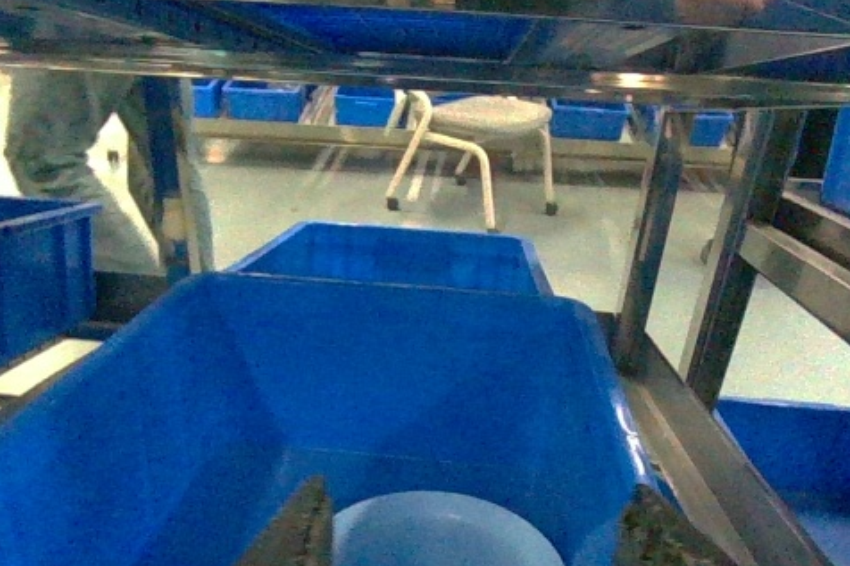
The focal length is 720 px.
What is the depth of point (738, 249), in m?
0.920
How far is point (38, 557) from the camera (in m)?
0.379
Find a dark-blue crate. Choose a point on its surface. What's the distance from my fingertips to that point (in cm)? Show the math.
Where the fingertips would meet: at (470, 503), depth ~ 10.1 cm
Dark-blue crate: at (343, 252), depth ~ 104.8 cm
Ahead = object depth - fingertip depth = 104.8 - 10.1 = 94.7 cm
Right of the fingertips ~ -10.1 cm
Down from the fingertips ~ -15.2 cm
Distance = sqrt(ahead**2 + right**2 + down**2) = sqrt(94.7**2 + (-10.1)**2 + (-15.2)**2) = 96.4 cm
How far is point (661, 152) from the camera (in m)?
0.910
